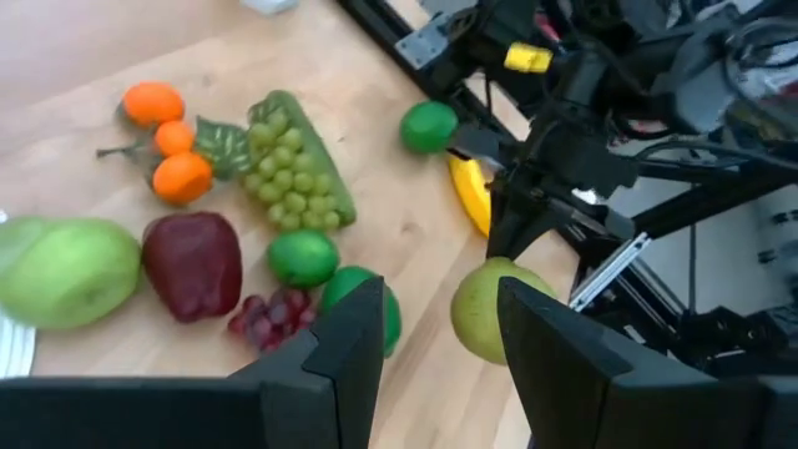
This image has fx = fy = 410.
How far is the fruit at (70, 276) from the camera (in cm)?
25.3
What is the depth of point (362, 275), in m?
0.359
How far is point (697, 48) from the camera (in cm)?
26.7
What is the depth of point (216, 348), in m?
0.317
